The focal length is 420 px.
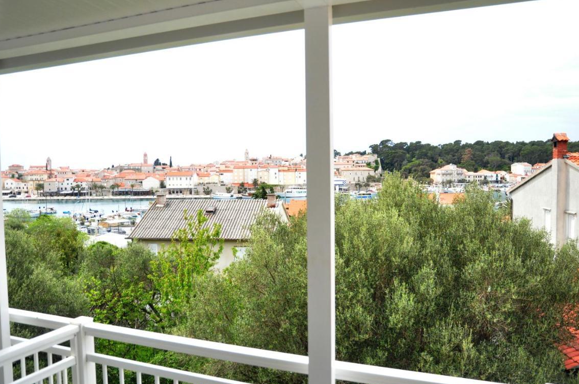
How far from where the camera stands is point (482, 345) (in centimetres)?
616

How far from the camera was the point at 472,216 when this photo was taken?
21.9 feet

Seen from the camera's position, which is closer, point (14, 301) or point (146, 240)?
point (14, 301)

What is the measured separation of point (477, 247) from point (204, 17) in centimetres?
608

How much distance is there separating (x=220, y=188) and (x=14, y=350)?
23.9 feet

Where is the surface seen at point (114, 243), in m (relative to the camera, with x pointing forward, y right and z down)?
(10.89, -4.47, 1.32)

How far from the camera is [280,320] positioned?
6723 mm

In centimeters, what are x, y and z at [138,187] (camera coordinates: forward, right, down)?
(889, -314, -9)

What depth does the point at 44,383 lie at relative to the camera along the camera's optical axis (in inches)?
285

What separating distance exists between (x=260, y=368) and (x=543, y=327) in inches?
161

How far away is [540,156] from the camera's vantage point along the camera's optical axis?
6276mm

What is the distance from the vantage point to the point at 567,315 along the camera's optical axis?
234 inches

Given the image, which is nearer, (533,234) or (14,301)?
(533,234)

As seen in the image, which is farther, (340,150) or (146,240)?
(146,240)

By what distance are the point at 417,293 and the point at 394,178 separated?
2.04 metres

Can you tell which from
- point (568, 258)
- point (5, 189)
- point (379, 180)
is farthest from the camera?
point (5, 189)

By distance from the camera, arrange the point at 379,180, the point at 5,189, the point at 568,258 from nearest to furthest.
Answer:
the point at 568,258, the point at 379,180, the point at 5,189

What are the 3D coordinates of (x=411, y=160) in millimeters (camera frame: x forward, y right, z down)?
(8022, 2314, -594)

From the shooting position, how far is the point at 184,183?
9.35m

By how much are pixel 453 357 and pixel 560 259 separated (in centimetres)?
204

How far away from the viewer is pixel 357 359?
645 centimetres

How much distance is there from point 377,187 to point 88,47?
6.18 m

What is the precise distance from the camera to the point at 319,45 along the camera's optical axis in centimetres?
144
